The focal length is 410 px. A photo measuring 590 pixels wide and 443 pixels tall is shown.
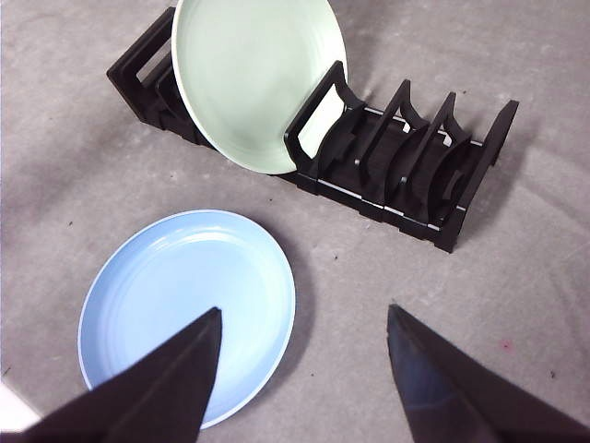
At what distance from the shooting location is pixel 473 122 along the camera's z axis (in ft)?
1.45

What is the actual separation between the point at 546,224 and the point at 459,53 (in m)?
0.23

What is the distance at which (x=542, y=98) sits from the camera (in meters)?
0.44

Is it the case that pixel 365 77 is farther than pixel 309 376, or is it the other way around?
pixel 365 77

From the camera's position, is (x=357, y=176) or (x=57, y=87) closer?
(x=357, y=176)

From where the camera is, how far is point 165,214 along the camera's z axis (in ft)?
1.48

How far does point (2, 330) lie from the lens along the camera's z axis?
0.42m

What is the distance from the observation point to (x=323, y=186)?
414mm

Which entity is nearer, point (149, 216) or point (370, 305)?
point (370, 305)

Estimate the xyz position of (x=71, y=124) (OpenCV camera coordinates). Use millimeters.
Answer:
(-299, -124, 541)

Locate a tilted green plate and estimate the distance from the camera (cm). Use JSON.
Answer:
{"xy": [254, 79], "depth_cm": 40.4}

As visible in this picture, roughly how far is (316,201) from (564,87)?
0.961 feet

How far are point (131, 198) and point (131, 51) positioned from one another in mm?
162

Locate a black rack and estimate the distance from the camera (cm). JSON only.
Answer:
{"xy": [406, 175], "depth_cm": 33.7}

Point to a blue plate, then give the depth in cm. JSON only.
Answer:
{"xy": [183, 309], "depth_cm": 39.0}

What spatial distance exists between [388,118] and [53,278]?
374 millimetres

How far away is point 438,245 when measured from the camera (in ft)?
1.25

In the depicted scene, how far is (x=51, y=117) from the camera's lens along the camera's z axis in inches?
21.77

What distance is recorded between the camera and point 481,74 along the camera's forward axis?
18.54 inches

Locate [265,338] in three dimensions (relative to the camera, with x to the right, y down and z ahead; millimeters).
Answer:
(-33, 103, 363)
